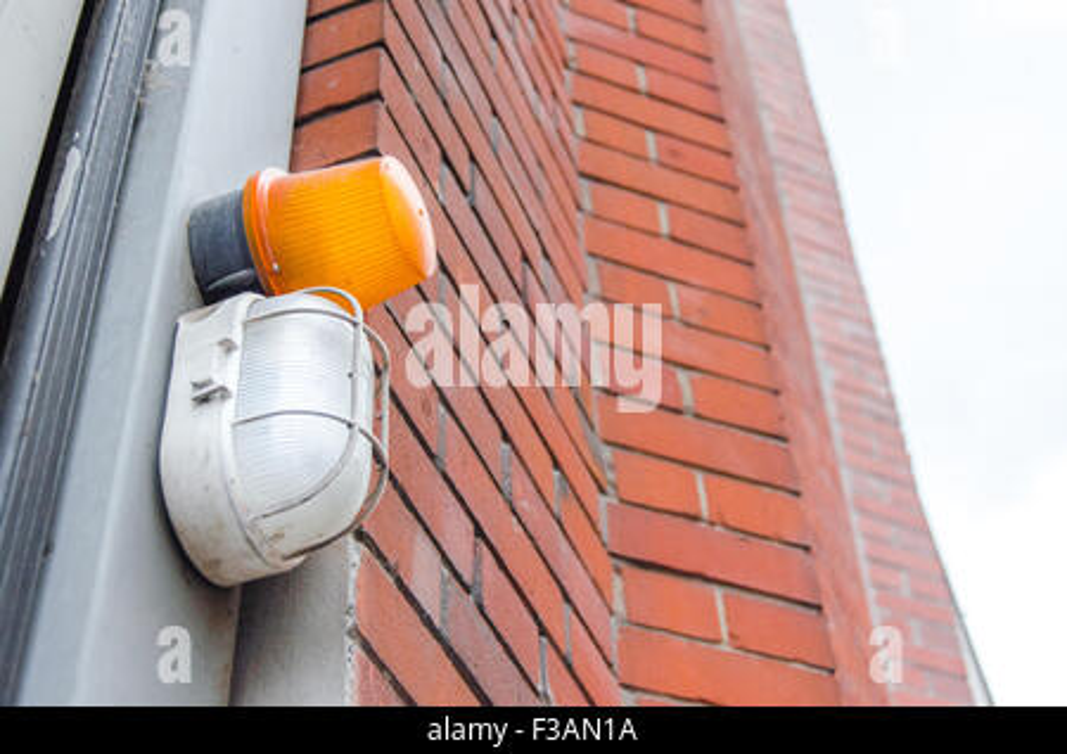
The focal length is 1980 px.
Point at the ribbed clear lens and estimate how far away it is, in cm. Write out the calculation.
Location: (292, 401)
Endpoints: (276, 506), (307, 297)
Size in pixels = sqrt((307 - 276)^2 + (506 - 297)^2) = 211 px
Physical size: about 12.6 cm
Depth = focal length * physical size / size in pixels = 1980 * 12.6 / 211 = 118.2 cm
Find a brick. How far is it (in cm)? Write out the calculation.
Location: (717, 674)
Endpoints: (620, 655), (835, 695)
Size in pixels = sqrt((835 - 620)^2 + (695 - 655)^2) = 219 px
Physical size: about 20.6 cm
Depth = focal length * physical size / size in pixels = 1980 * 20.6 / 219 = 186.2 cm
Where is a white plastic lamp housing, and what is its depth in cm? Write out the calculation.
Location: (271, 432)
Endpoints: (233, 584), (304, 292)
Size in pixels = sqrt((304 - 233)^2 + (584 - 292)^2) = 301 px
Physical size: about 18.0 cm
Depth = focal length * physical size / size in pixels = 1980 * 18.0 / 301 = 118.4 cm
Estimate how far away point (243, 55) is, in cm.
147.4
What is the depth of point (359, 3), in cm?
164.7
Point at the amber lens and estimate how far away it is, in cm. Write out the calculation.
Location: (340, 231)
Endpoints: (245, 221), (432, 238)
Size in pixels = sqrt((432 - 245)^2 + (238 - 221)^2) = 188 px
Physical size: about 12.2 cm
Depth = focal length * physical size / size in pixels = 1980 * 12.2 / 188 = 128.5 cm
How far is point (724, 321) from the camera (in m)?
2.22
